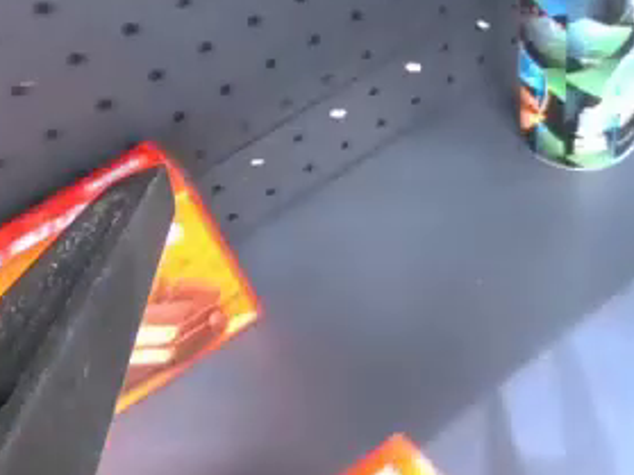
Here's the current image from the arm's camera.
Does the point at [366, 94] appear closer to the camera than the point at [207, 64] in this picture?
a: No
b: Yes

a: No

What distance is the point at [585, 353] from the camera at?
a: 152 centimetres
b: 70 centimetres
c: 33 centimetres

c: 33 centimetres

What is the distance between the point at [7, 89] and the point at [366, 94], measured point to point?
a: 17 centimetres
b: 11 centimetres
c: 26 centimetres

a: 17 centimetres

